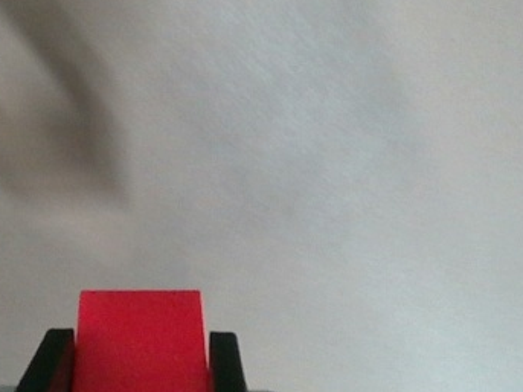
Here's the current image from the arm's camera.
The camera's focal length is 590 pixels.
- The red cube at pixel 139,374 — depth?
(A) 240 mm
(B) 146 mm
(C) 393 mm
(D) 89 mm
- B
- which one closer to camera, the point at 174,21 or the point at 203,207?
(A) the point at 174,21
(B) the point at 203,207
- A
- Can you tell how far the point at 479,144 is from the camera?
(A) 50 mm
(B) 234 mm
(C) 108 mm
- B
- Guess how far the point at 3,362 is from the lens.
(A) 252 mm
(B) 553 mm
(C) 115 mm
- A
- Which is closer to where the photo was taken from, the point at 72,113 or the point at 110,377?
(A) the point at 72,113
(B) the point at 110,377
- B
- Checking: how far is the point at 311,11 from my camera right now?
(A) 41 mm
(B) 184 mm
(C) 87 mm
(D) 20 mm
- B
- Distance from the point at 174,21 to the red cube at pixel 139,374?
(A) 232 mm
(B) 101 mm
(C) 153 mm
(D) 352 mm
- B
